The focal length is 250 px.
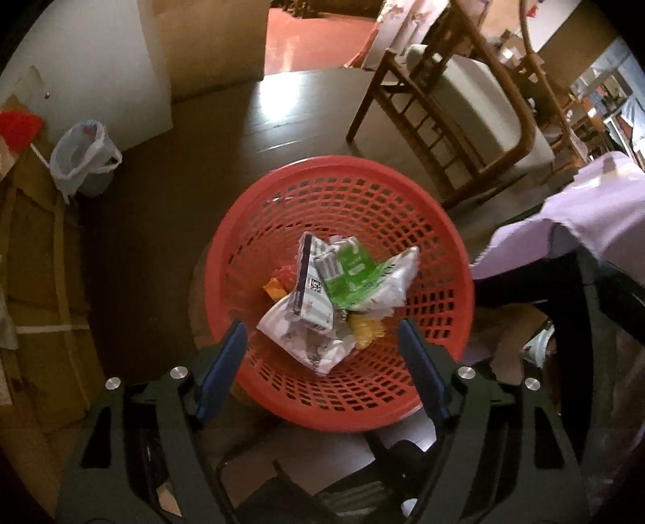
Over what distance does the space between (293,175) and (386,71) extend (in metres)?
0.653

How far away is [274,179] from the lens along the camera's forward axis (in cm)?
17.6

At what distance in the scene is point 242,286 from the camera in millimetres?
198

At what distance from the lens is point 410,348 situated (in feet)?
0.330

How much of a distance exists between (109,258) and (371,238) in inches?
32.76

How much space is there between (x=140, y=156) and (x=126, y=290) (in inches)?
20.66

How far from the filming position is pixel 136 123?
24.95 inches

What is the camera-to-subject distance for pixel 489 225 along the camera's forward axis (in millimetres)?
946

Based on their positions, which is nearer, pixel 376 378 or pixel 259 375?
pixel 259 375

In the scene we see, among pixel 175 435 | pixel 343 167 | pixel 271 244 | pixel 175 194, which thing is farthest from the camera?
pixel 175 194

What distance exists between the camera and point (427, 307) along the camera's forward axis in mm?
225

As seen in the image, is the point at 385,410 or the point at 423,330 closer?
the point at 385,410

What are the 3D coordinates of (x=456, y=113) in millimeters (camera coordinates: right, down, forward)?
(326, -355, 466)

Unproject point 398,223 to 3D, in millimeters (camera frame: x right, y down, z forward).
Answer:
(75, -34, 238)

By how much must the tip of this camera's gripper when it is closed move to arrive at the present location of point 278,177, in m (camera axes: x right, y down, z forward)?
(-0.033, -0.095, 0.046)

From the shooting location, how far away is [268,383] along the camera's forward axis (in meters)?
0.147

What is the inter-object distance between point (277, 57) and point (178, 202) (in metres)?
1.267

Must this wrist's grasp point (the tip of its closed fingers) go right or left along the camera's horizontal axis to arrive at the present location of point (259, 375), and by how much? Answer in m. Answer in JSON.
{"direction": "left", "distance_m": 0.041}

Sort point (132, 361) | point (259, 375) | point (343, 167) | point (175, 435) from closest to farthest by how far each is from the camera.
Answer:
1. point (175, 435)
2. point (259, 375)
3. point (343, 167)
4. point (132, 361)

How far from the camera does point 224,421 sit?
0.535m

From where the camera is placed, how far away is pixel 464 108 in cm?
43.9

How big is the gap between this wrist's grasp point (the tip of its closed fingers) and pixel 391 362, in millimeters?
126

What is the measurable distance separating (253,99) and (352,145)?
51.1cm

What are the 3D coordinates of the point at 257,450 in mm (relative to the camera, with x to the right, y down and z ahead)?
(-183, 539, 523)

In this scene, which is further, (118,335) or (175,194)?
(175,194)

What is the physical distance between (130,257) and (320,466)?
866 mm

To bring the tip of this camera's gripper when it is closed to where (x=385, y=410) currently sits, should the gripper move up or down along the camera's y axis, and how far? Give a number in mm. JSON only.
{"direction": "down", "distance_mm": 74}
